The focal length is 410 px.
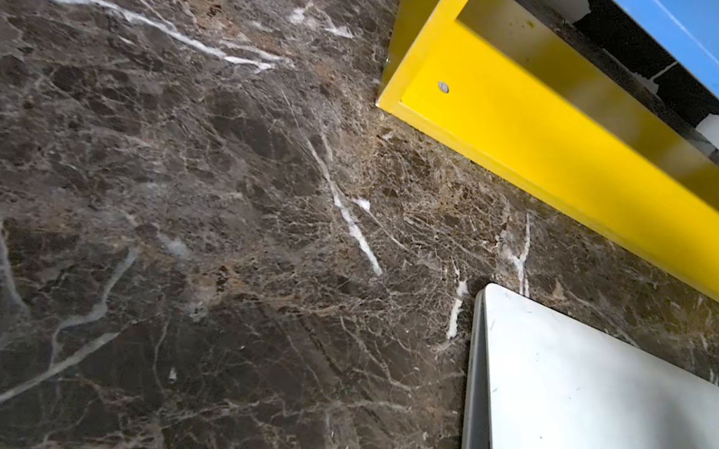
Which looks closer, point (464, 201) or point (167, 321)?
point (167, 321)

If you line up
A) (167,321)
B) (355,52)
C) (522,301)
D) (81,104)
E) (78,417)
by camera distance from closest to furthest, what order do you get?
(78,417) < (167,321) < (81,104) < (522,301) < (355,52)

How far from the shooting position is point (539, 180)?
0.315 metres

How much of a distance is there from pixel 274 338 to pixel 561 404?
0.173m

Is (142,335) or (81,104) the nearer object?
(142,335)

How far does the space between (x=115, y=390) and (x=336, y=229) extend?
11.6cm

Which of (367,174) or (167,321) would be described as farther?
(367,174)

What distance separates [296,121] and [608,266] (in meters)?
0.273

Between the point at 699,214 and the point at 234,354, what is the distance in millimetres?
492

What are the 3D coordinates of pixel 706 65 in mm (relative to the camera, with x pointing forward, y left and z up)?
(202, -187, 81)

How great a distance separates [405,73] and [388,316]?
140 mm

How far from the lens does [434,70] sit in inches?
12.18

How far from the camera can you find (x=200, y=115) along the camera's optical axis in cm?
23.2

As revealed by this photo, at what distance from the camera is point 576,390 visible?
0.790 ft

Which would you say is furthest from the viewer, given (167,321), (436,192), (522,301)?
(436,192)

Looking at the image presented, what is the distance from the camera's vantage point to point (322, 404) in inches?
7.64

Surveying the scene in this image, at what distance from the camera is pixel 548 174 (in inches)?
12.72

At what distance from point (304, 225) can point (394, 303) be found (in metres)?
0.062

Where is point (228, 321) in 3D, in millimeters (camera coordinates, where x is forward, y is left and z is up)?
(195, 57, -41)

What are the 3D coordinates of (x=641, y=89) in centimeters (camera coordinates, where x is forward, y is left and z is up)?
(50.5, -37.0, 16.8)

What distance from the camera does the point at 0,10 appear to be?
0.216 meters

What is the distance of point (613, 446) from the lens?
23.4 centimetres

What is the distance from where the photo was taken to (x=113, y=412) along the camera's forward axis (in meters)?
0.167
